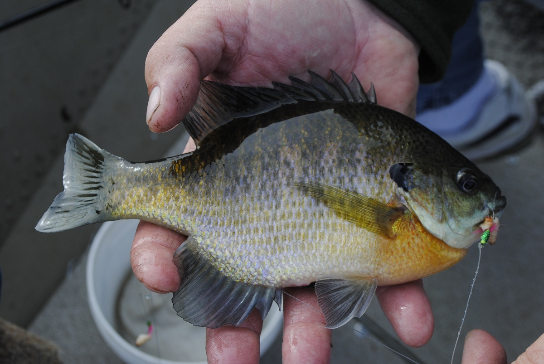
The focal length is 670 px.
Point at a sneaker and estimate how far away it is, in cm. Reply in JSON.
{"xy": [486, 115], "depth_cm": 111.1}
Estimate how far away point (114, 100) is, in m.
1.166
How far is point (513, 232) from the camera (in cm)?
106.1
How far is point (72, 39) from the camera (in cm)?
107.4
